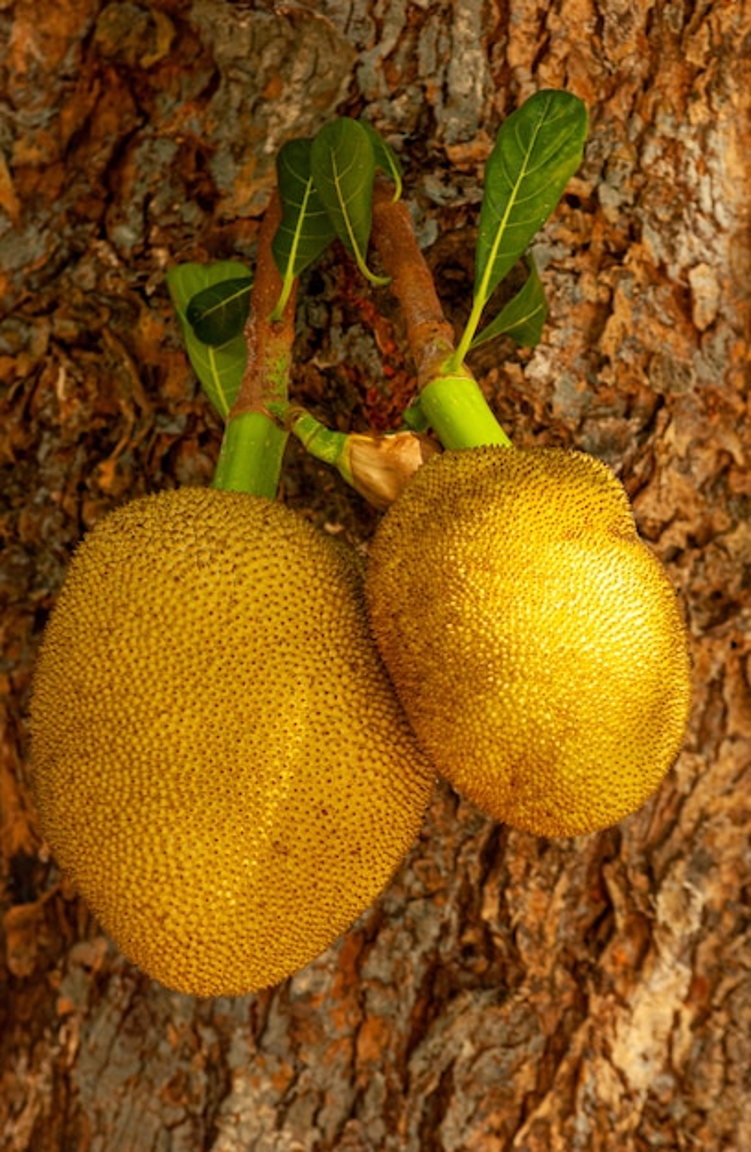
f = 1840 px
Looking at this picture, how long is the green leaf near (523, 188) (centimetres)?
About 18.5 centimetres.
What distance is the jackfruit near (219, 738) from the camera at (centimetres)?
I'd say 106.6 centimetres.
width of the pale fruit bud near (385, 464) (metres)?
Close to 0.040 metres.
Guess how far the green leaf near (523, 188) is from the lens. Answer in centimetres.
Approximately 116.7 centimetres.
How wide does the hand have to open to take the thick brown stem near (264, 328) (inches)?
Roughly 1.3 inches.
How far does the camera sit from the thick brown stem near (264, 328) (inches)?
The thick brown stem near (264, 328) sits about 48.2 inches away.
